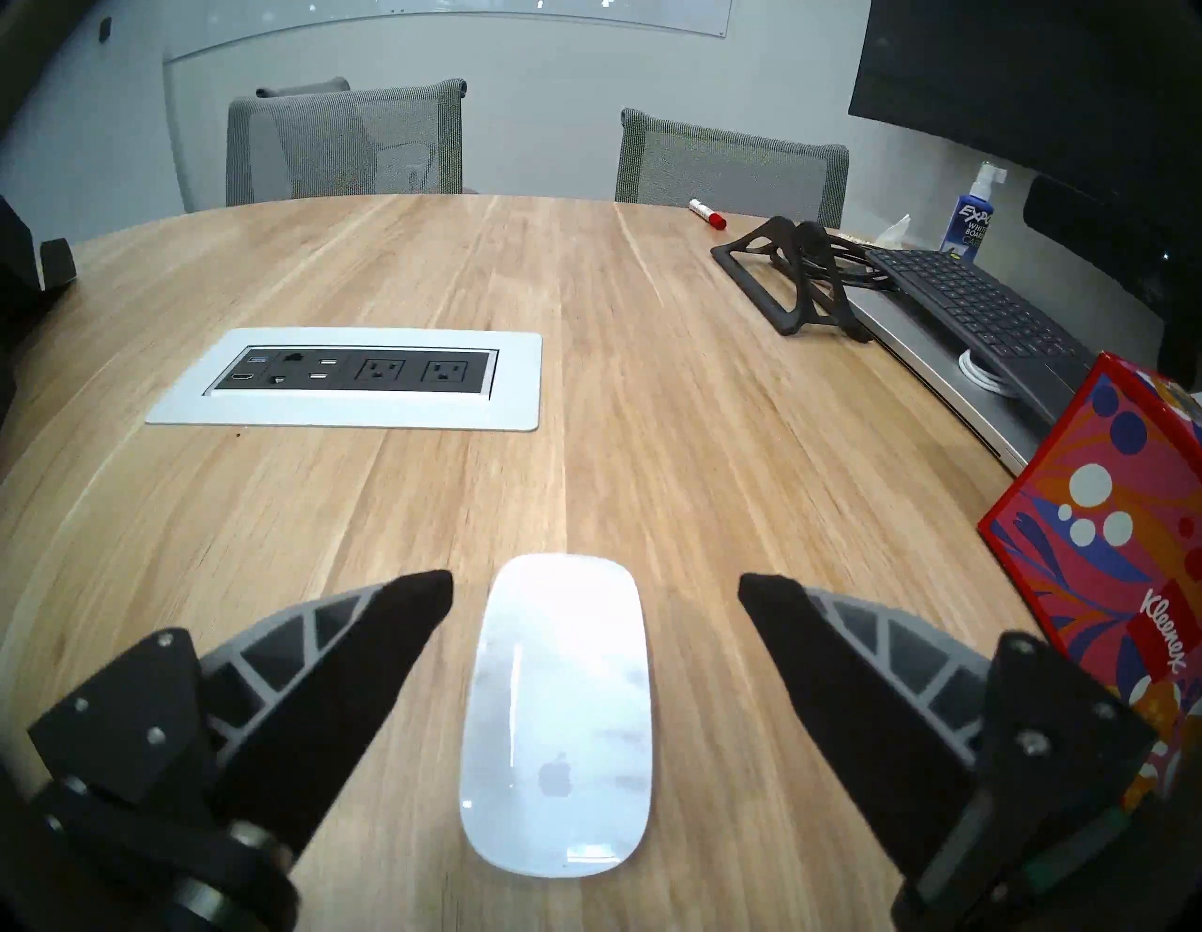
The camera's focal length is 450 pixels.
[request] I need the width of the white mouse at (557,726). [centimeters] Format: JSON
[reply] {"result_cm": 5.7}
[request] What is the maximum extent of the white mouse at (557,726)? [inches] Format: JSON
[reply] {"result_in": 4.2}
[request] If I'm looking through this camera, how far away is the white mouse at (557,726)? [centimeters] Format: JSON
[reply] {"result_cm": 13.1}
